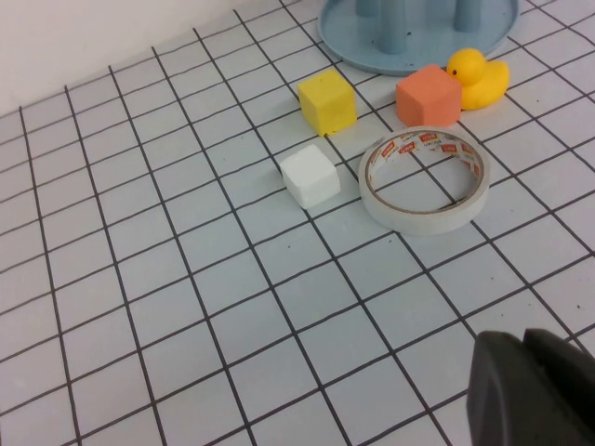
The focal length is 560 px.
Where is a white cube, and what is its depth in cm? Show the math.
Position in the image: (310, 177)
Edges: (297, 152), (324, 200)
Apparent span = √((324 − 297)² + (200 − 152)²) = 55 px
True span ≈ 4.2 cm
Distance = focal length × true span / apparent span = 560 × 4.2 / 55 = 42.8 cm
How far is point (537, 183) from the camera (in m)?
0.408
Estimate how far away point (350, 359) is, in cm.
34.6
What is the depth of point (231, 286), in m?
0.393
